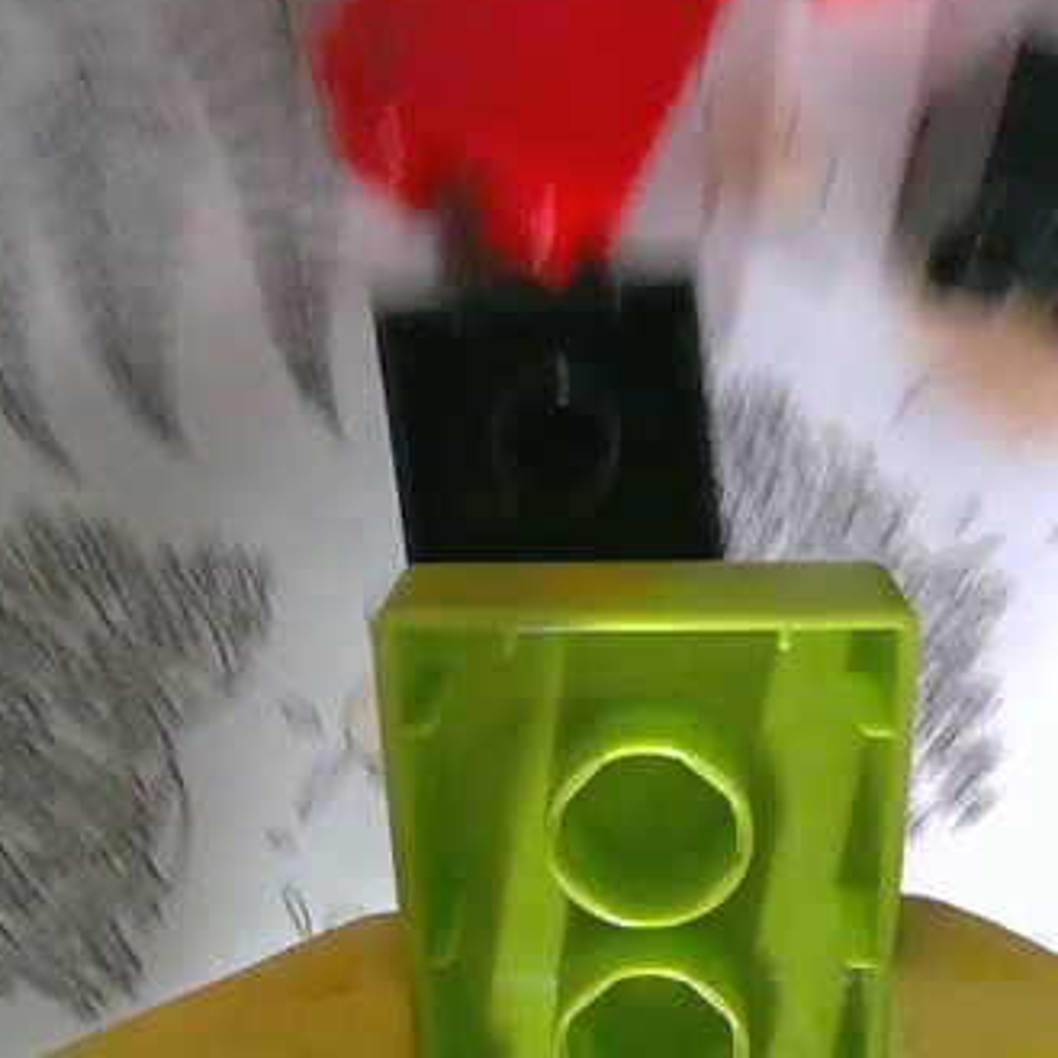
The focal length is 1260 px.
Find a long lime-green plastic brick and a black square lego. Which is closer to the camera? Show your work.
Long lime-green plastic brick: pixel (644, 760), depth ~ 8.0 cm
Black square lego: pixel (551, 438), depth ~ 12.4 cm
Comparison: 8.0 < 12.4
Closer: long lime-green plastic brick
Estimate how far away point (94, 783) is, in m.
0.146
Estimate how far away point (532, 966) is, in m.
0.083
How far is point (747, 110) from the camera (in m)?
0.144
